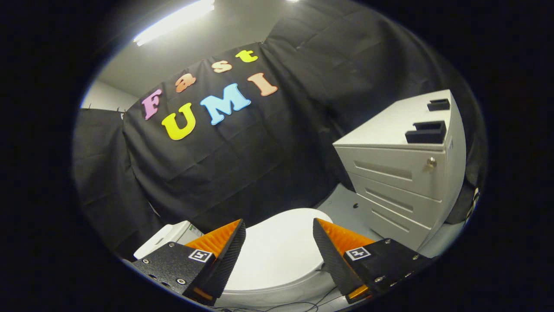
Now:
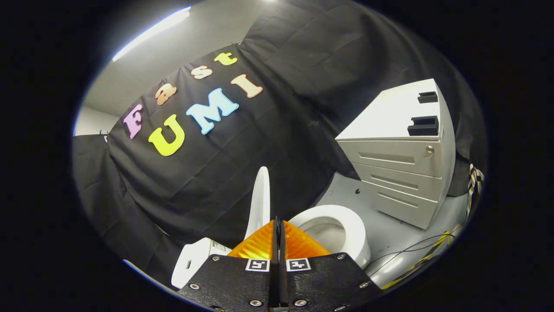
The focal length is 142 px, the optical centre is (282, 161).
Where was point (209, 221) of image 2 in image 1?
[201, 209]
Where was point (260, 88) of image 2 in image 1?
[275, 88]
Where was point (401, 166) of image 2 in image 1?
[397, 182]
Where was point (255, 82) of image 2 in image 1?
[271, 82]
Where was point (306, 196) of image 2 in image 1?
[303, 202]
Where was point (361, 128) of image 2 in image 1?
[360, 135]
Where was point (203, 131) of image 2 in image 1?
[213, 122]
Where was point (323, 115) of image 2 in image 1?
[335, 122]
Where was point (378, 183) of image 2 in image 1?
[372, 199]
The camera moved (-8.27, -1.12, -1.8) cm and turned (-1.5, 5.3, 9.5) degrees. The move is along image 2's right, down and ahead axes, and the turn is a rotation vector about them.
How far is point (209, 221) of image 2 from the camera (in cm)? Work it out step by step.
Same point in image 1: (201, 209)
Lens distortion: too large to triangulate
Depth by eye ≈ 88.3 cm
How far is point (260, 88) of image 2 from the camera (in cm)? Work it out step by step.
Same point in image 1: (275, 88)
Lens distortion: too large to triangulate
Depth by eye ≈ 108.4 cm
